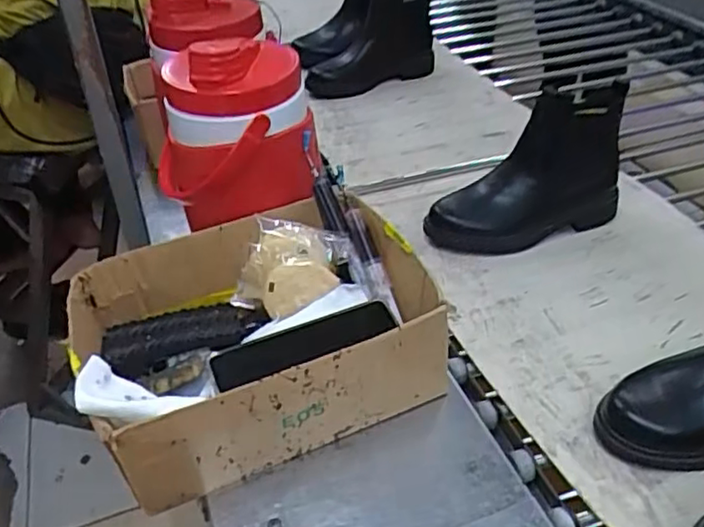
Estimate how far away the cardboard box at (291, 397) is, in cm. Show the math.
Endpoints: (91, 424), (436, 286)
Physical size ≈ 32.0 cm
Size in the image = √((436 − 91)² + (424 − 286)²) = 372 px
Focal length ≈ 660 px
Distance = focal length × physical size ÷ size in the image = 660 × 32.0 ÷ 372 = 56.8 cm
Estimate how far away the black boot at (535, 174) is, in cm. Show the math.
Endpoints: (628, 84), (463, 253)
Physical size ≈ 27.1 cm
Size in the image = √((628 − 463)² + (253 − 84)²) = 236 px
Distance = focal length × physical size ÷ size in the image = 660 × 27.1 ÷ 236 = 75.8 cm
